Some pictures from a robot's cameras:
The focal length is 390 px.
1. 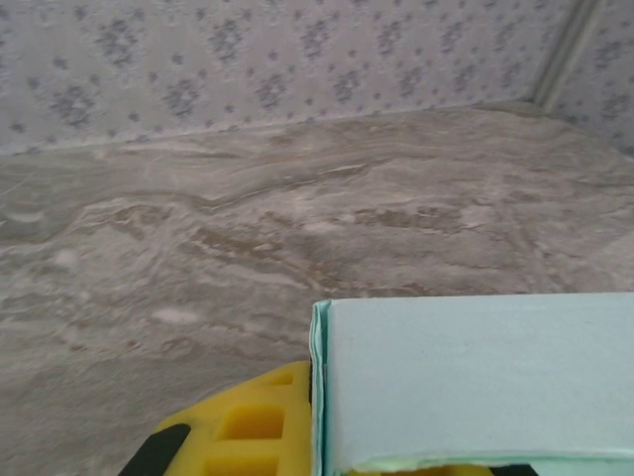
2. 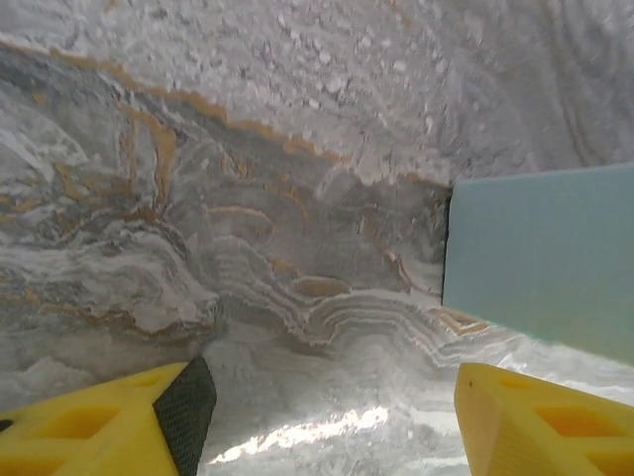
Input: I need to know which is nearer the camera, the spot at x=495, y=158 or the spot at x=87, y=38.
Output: The spot at x=87, y=38 is nearer the lens.
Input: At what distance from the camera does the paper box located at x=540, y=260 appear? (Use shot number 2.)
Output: 0.091 m or so.
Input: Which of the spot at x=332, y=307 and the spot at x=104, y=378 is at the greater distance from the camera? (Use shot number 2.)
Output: Probably the spot at x=332, y=307.
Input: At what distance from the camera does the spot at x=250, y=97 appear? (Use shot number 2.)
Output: I'd say 0.097 m.
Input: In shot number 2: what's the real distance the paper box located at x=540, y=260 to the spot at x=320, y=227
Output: Approximately 0.055 m.
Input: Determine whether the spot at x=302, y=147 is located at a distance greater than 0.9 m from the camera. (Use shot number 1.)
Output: No.
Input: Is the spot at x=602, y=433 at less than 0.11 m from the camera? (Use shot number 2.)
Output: Yes.
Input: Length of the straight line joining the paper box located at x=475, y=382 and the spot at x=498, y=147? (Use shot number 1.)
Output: approx 0.561 m
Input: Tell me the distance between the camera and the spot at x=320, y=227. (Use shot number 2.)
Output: I'd say 0.106 m.
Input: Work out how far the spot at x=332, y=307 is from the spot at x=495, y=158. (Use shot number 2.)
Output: About 0.078 m.
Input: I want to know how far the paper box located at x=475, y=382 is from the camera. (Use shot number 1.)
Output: Depth: 0.064 m.
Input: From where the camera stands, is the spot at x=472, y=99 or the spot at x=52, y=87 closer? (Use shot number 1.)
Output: Closer: the spot at x=52, y=87
